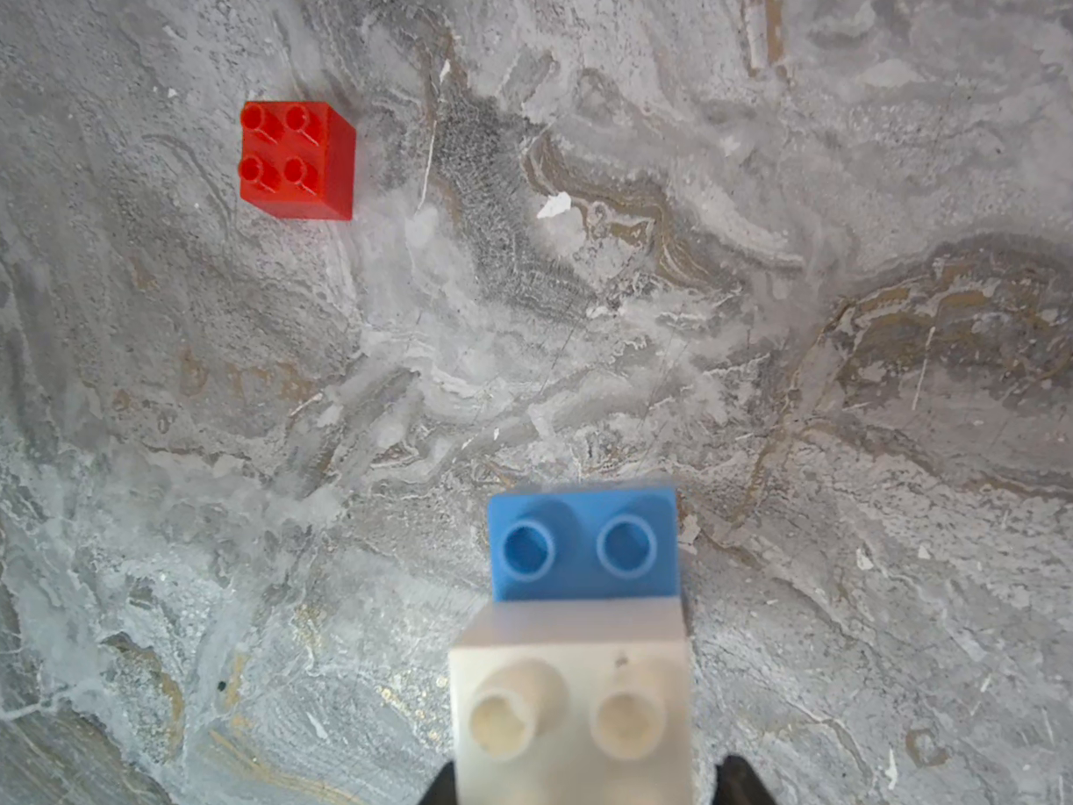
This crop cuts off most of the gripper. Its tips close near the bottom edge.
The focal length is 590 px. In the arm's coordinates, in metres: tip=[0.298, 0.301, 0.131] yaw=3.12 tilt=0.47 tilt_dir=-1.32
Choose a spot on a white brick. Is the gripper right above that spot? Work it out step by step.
White brick: at (581, 790)
Spot straight below the gripper: (602, 796)
Offset right in the image ≈ 0.000 m
Offset up in the image ≈ 0.011 m
Image right, in the arm's axes = (cos(yaw), sin(yaw)) = (cos(3.12), sin(3.12)) = (-1.000, 0.022)
Image up, in the arm's axes = (-sin(yaw), cos(yaw)) = (-0.022, -1.000)
Move = offset right × image right + offset up × image up = 0.000 × (-1.000, 0.022) + 0.011 × (-0.022, -1.000) = (0.000, -0.011) m
Target = tip + move = (0.298, 0.301) + (0.000, -0.011) = (0.298, 0.290) m
Length of the move = √(0.000² + (-0.011)²) = 0.011 m
Lined up (within 0.02 m)? 0.011 < 0.02, so yes
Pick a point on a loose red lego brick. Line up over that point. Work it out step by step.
Loose red lego brick: at (296, 161)
Spot straight below the gripper: (602, 796)
Offset right in the image ≈ -0.119 m
Offset up in the image ≈ 0.144 m
Image right, in the arm's axes = (cos(yaw), sin(yaw)) = (cos(3.12), sin(3.12)) = (-1.000, 0.022)
Image up, in the arm's axes = (-sin(yaw), cos(yaw)) = (-0.022, -1.000)
Move = offset right × image right + offset up × image up = -0.119 × (-1.000, 0.022) + 0.144 × (-0.022, -1.000) = (0.116, -0.147) m
Target = tip + move = (0.298, 0.301) + (0.116, -0.147) = (0.414, 0.154) m
Length of the move = √(0.116² + (-0.147)²) = 0.187 m
Lined up before moving (within 0.02 m)? 0.187 ≥ 0.02, so no
